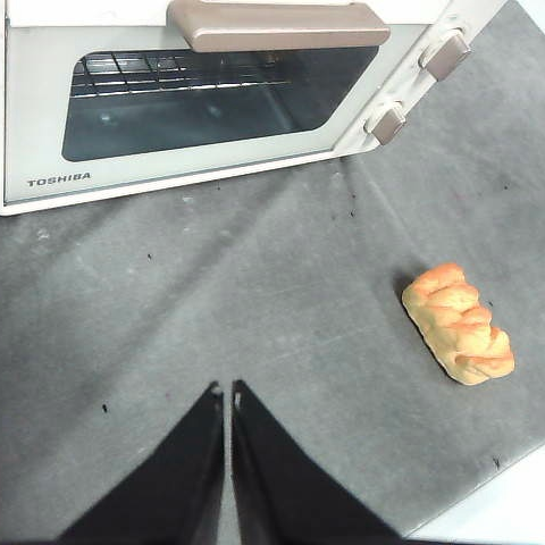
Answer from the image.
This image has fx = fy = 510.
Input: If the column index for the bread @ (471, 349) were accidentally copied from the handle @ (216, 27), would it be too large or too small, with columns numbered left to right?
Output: too small
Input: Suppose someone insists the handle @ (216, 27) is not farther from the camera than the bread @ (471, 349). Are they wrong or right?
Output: right
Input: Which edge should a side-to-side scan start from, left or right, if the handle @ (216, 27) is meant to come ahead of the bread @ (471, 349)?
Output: left
